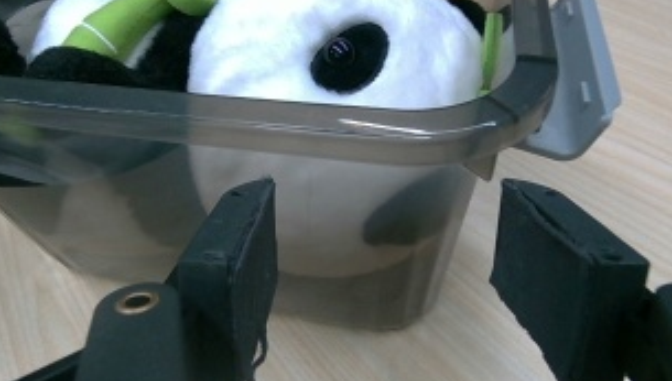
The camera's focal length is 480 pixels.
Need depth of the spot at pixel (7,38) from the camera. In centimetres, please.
About 18.1 cm.
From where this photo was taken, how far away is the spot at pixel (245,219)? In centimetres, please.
About 8.3 cm.
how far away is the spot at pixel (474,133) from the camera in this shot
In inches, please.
About 4.0 in.
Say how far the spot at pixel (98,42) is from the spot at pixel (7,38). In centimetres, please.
About 4.2 cm.
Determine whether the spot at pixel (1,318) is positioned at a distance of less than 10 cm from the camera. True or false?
False.
